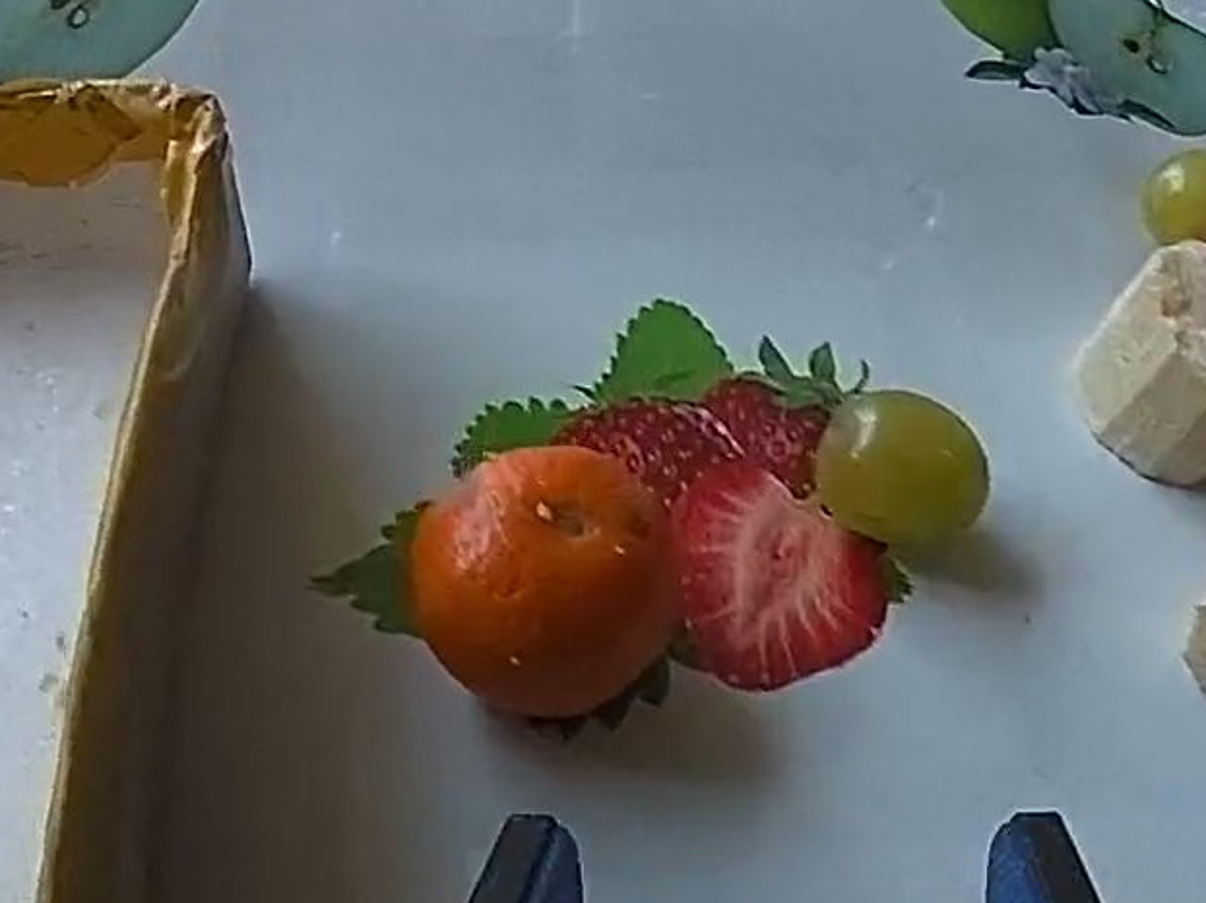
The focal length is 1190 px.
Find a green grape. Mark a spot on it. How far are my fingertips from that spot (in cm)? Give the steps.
Where the fingertips would meet: pixel (775, 852), depth ≈ 13.1 cm
Green grape: pixel (898, 466), depth ≈ 17.6 cm
Ahead = object depth - fingertip depth = 17.6 - 13.1 = 4.5 cm
Right of the fingertips ≈ 1.8 cm
Down from the fingertips ≈ -4.6 cm
Total distance = √(ahead² + right² + down²) = √(4.5² + 1.8² + (-4.6)²) = 6.7 cm
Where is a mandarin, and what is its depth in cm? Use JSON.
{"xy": [543, 576], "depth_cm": 14.2}
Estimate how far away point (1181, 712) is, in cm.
17.9
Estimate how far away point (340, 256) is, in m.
0.197
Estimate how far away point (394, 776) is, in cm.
15.3
